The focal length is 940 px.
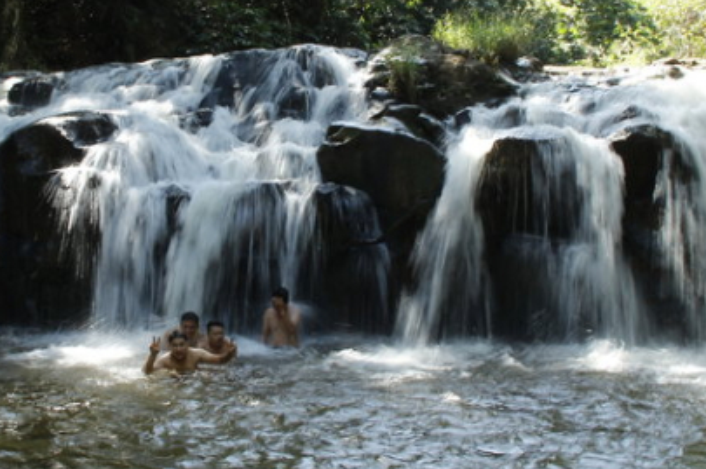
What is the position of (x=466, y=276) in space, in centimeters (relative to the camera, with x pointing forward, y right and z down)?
(910, 107, 39)

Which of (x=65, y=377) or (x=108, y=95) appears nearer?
(x=65, y=377)

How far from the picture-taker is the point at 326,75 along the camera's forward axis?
12.7 m

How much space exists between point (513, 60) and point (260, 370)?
823cm

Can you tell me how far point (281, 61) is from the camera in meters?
12.9

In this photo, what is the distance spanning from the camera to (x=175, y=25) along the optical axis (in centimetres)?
1826

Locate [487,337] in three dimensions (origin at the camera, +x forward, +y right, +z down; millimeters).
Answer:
(8849, 1222, 939)

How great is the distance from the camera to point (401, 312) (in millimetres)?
9058

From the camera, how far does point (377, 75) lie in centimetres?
1192

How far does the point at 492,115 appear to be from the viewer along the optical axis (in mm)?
11115

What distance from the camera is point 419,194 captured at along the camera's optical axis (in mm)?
9394

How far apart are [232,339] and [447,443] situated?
365 centimetres

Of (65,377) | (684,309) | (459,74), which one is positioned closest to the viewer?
(65,377)

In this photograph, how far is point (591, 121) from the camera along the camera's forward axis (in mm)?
10721

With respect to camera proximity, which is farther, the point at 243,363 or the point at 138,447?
the point at 243,363

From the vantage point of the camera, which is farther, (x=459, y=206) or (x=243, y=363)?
(x=459, y=206)

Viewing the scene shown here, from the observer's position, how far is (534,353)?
8168 mm

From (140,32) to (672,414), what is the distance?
1385 cm

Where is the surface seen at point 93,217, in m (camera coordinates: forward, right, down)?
(9.28, -2.62, -0.17)

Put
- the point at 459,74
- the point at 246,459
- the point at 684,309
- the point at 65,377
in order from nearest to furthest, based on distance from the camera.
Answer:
the point at 246,459 < the point at 65,377 < the point at 684,309 < the point at 459,74

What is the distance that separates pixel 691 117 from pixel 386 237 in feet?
12.0

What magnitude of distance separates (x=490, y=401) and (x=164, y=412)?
2.15 meters

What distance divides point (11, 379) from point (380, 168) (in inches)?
168
